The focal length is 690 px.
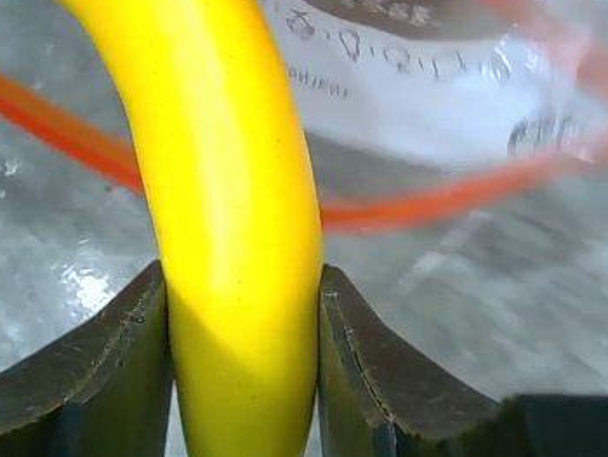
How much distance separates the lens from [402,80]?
0.835ft

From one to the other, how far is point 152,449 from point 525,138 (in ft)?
0.610

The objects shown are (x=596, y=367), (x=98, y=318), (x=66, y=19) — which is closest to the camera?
(x=98, y=318)

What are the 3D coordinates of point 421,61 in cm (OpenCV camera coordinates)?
(4.4, -6.2, 25.5)

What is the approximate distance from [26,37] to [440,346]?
19.8 cm

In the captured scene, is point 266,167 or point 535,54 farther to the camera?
point 535,54

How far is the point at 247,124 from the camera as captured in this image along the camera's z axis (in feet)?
0.407

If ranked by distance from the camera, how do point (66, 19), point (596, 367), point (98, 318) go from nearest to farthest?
point (98, 318), point (596, 367), point (66, 19)

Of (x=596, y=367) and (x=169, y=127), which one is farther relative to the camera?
(x=596, y=367)

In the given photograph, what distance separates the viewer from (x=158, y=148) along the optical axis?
0.127 metres

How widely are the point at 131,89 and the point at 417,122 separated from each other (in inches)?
5.69

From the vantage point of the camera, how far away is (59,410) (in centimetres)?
7.0

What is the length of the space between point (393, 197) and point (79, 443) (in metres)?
0.190

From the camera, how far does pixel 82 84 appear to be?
26.0cm

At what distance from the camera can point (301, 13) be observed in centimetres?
25.6

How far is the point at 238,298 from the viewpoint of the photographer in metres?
0.123

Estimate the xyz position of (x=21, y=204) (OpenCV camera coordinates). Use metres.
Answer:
(-0.108, -0.009, 0.255)

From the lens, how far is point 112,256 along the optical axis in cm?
25.1

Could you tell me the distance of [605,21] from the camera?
0.840 feet

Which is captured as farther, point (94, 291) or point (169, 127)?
point (94, 291)

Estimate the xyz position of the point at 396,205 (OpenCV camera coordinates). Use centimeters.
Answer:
(3.3, -0.8, 25.0)

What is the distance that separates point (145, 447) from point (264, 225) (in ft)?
0.140

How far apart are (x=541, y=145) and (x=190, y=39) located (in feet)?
0.541
